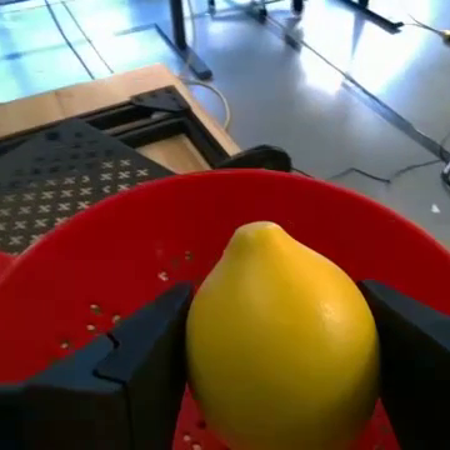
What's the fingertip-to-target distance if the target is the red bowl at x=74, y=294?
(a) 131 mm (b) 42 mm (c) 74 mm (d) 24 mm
c

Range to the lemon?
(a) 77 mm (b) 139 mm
a

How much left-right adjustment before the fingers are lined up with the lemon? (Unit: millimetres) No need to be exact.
3 mm left

